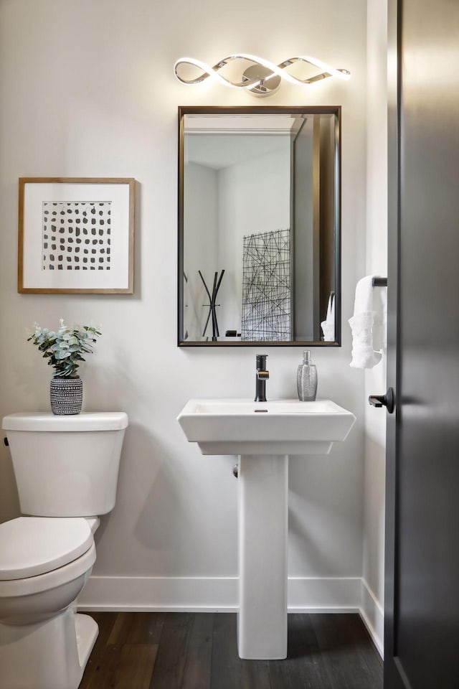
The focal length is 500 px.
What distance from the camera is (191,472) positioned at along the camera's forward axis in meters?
2.04

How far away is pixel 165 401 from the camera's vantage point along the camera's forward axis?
203 centimetres

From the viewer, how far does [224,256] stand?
6.58ft

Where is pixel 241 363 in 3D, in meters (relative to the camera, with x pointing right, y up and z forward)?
(0.05, -0.08, 2.02)

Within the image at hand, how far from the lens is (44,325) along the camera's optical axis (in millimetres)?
2027

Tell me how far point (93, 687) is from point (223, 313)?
1.33 m

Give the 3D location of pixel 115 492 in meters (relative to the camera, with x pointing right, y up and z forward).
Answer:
(-0.45, -0.58, 1.96)

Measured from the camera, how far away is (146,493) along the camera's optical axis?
204 cm

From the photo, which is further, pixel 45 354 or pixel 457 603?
pixel 45 354

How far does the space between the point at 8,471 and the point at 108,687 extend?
902 millimetres

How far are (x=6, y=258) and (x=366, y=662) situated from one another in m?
1.99

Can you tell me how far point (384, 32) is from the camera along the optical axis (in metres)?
1.79

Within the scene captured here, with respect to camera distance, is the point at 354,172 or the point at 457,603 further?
the point at 354,172

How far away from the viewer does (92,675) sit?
159 cm

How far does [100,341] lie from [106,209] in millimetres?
529

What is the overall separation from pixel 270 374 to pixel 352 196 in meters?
0.79

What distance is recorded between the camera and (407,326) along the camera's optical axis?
3.67ft

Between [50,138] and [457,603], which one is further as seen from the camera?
[50,138]

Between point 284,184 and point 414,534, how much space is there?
1414mm

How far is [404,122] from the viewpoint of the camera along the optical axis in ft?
3.76

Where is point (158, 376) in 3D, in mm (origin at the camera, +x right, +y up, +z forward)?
(-290, -130, 2027)
